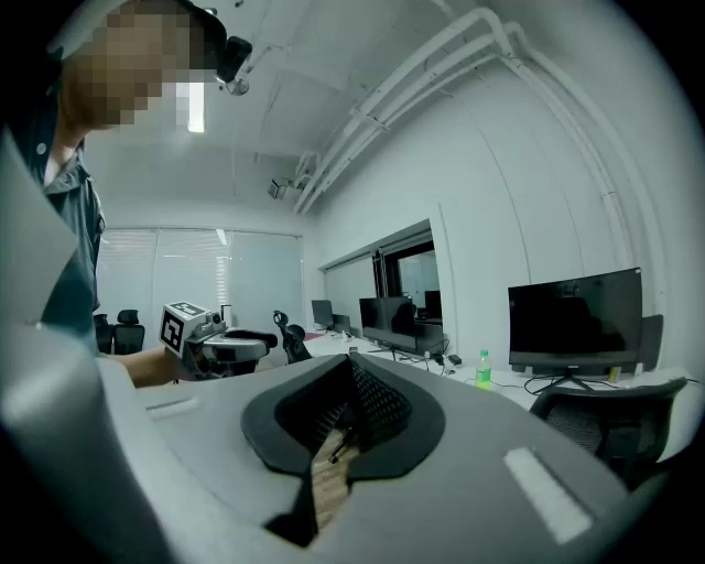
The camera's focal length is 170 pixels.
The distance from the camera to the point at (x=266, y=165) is 2580 mm.
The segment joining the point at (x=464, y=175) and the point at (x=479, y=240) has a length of 467 mm.
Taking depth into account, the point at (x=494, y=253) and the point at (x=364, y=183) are 1572 mm apart.
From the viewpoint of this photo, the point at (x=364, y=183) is 1818 mm away.
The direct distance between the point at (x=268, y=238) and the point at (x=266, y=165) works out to 1464 mm.
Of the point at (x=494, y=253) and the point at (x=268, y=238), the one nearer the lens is the point at (x=494, y=253).
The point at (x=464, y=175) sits 903 mm from the camera.
